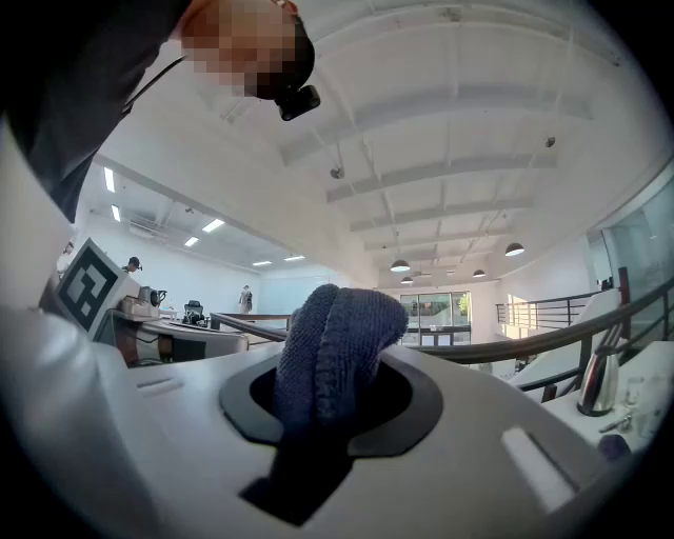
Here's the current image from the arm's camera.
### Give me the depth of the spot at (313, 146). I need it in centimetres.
The range from the camera to the spot at (313, 146) is 206.8 centimetres.

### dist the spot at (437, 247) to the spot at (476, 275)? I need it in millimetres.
distance from the spot at (437, 247) to the spot at (476, 275) is roughly 1825 millimetres

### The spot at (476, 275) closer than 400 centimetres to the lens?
no

